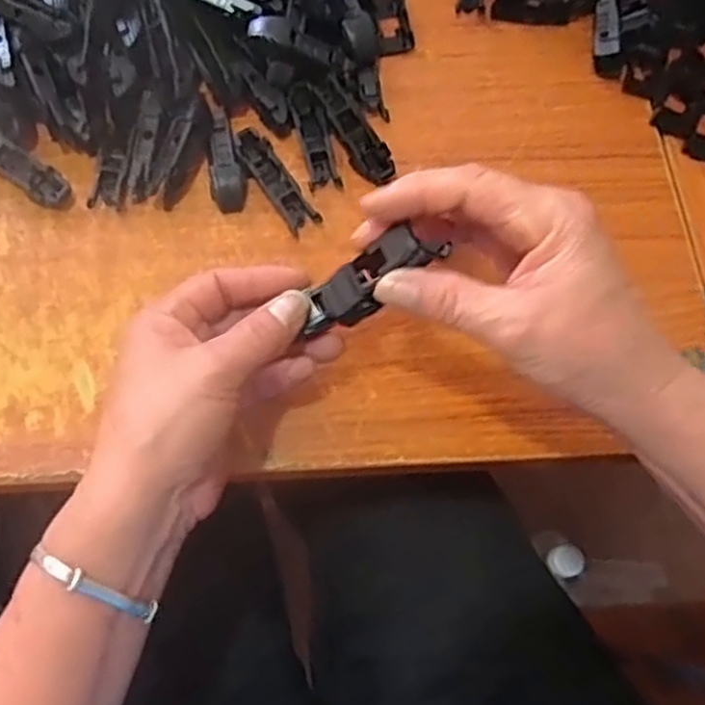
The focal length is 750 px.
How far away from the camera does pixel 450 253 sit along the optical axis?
1.457 feet

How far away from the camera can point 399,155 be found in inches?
18.30

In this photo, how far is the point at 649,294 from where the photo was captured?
1.505 feet

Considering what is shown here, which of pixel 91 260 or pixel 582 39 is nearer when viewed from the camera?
pixel 91 260

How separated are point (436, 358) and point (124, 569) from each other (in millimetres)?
206

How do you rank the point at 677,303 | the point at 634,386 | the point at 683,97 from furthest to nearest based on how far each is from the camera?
the point at 683,97 → the point at 677,303 → the point at 634,386

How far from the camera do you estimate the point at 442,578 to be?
1.751 feet

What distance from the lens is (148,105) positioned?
43.9cm

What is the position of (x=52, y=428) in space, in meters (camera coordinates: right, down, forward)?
(-0.159, 0.040, 0.388)

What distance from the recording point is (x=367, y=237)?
33.4 centimetres

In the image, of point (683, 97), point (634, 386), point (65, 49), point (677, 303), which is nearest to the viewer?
point (634, 386)

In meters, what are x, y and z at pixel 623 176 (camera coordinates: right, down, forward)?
(0.168, -0.111, 0.482)

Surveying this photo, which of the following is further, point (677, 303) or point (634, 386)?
point (677, 303)

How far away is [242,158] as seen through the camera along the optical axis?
1.449 feet

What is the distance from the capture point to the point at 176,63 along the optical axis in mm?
423

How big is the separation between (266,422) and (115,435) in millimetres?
115

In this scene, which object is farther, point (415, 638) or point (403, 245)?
point (415, 638)

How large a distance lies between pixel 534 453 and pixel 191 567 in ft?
0.756

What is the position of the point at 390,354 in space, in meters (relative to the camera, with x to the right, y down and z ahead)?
(0.020, 0.001, 0.423)

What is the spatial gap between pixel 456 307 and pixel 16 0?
321mm

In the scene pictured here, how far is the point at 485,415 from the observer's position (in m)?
0.421

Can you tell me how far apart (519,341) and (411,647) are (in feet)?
0.981

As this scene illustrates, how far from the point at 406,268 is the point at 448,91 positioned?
0.704ft
